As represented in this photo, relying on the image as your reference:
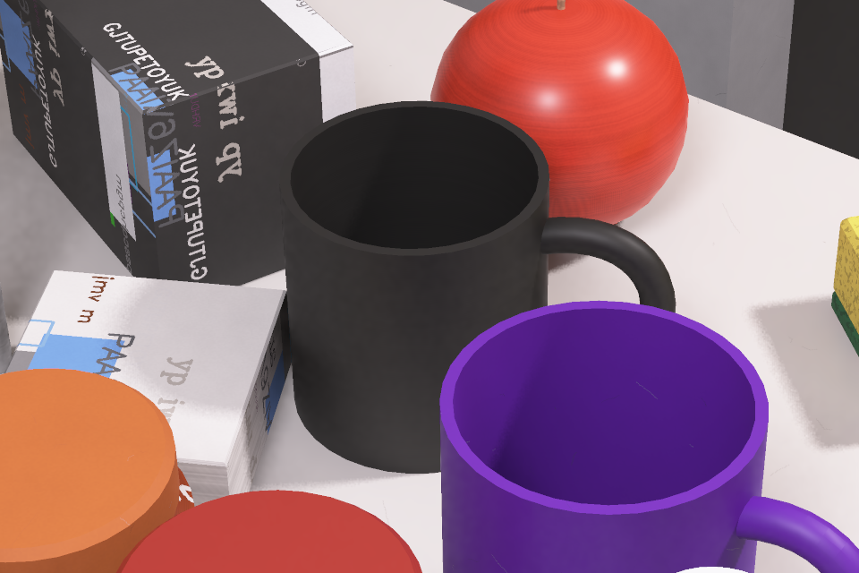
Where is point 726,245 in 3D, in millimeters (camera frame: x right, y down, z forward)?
(94, -13, 735)

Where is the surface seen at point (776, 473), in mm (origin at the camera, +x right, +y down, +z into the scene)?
(97, 52, 651)

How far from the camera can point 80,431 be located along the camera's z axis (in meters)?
0.507

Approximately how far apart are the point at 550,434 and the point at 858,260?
0.142 meters

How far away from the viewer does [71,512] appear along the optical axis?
1.596ft

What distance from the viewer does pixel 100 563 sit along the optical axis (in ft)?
1.592

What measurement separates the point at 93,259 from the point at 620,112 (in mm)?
174

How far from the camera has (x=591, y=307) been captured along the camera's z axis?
560 millimetres

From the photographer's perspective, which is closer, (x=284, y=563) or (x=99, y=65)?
(x=284, y=563)

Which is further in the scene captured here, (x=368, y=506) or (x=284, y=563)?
(x=368, y=506)

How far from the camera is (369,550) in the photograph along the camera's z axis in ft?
1.536

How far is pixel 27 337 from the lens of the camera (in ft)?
2.162

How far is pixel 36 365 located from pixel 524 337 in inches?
6.32

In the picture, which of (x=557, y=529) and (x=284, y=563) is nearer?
(x=284, y=563)

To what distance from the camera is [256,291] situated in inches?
26.54

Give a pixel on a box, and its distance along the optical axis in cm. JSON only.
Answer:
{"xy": [174, 120], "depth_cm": 67.4}

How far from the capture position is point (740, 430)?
21.61 inches

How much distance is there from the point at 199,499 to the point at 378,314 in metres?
0.069
